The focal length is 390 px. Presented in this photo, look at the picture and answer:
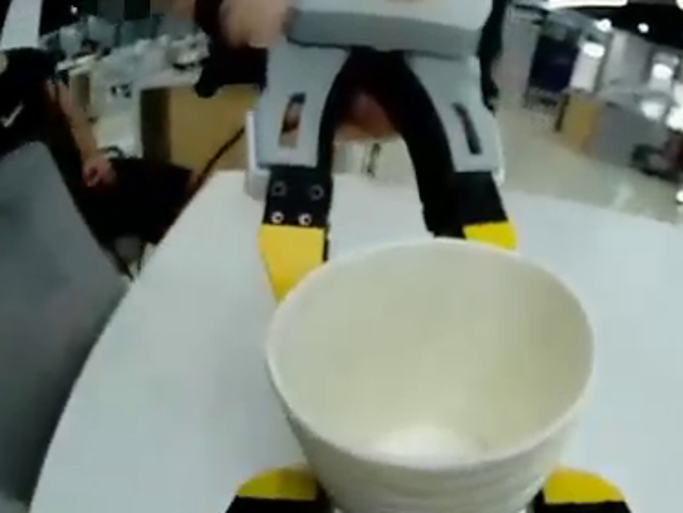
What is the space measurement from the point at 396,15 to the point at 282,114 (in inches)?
2.27

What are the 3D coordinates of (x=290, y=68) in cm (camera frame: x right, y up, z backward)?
(-2.5, 7.8, -15.0)

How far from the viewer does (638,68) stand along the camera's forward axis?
3.94 m

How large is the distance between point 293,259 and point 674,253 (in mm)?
663

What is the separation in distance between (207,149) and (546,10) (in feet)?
17.83

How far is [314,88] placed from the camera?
0.15 m

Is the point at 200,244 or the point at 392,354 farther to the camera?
the point at 200,244

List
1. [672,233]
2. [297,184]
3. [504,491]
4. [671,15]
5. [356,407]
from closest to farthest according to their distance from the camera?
[504,491]
[356,407]
[297,184]
[672,233]
[671,15]

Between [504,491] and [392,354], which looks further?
[392,354]

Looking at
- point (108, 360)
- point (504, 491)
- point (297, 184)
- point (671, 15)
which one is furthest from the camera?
point (671, 15)

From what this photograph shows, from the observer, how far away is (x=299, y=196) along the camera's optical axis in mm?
130

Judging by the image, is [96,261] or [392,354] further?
[96,261]

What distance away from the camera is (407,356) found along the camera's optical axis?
0.12 metres

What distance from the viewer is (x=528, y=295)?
9.9 centimetres

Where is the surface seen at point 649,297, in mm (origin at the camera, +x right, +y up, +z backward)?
(366, -42, -360)

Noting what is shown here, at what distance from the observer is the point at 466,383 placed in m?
0.11

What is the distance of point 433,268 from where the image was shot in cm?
11.2

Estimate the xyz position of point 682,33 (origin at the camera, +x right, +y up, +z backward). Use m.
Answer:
(4.504, 3.467, -3.255)

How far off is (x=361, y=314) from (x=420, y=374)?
2.7cm

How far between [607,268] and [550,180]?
3.17 m

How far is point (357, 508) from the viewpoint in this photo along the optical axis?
0.07 meters

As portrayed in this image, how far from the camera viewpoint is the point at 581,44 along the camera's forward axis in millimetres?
4386

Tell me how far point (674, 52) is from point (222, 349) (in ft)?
21.05
